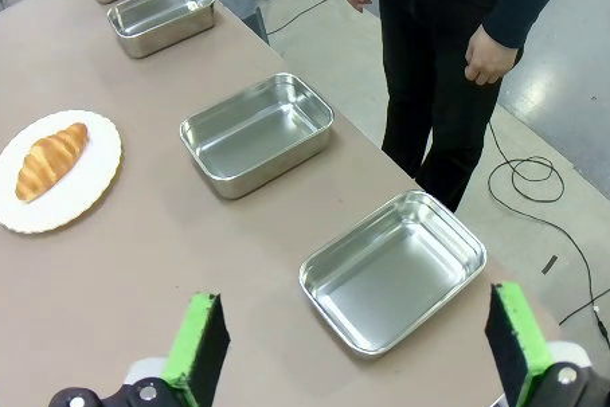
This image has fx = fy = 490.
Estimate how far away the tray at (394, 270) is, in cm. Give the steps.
Actual size ≈ 13.2 cm
Edge pixels: (356, 225), (431, 315)
Size in pixels = √((431 − 356)² + (315 − 225)²) = 117 px
Distance from the camera = focal length × actual size / size in pixels = 490 × 13.2 / 117 = 55.3 cm
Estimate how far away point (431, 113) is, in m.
1.290
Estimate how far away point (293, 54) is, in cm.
220.9
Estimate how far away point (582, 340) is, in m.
1.320
